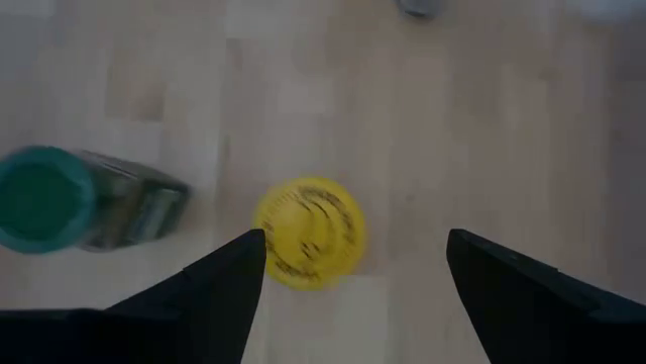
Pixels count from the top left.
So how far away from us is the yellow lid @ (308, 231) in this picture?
13.4 cm

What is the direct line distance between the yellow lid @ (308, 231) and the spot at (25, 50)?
27.3 cm

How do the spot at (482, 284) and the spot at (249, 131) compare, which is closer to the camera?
the spot at (482, 284)

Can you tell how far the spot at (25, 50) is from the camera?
24.4 cm

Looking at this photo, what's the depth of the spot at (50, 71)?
24.4 cm

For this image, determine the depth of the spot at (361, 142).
24.8 cm

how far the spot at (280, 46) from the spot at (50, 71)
17.4 cm

